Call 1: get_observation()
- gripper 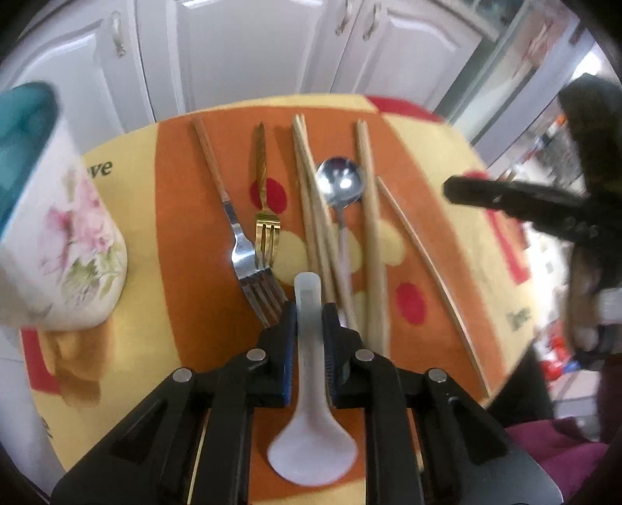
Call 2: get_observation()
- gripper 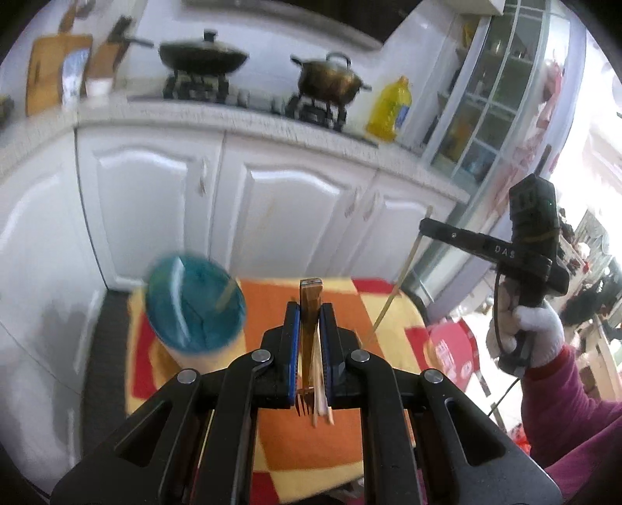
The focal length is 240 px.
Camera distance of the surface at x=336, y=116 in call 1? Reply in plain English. Looking through the camera, the surface at x=336, y=116 in call 1 is about 23.7 cm away.
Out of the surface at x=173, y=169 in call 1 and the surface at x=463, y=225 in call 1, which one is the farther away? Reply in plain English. Of the surface at x=173, y=169 in call 1 and the surface at x=463, y=225 in call 1, the one with the larger depth is the surface at x=463, y=225 in call 1.
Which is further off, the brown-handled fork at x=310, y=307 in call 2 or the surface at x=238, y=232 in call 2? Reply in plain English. For the brown-handled fork at x=310, y=307 in call 2 versus the surface at x=238, y=232 in call 2, the deeper object is the surface at x=238, y=232 in call 2.
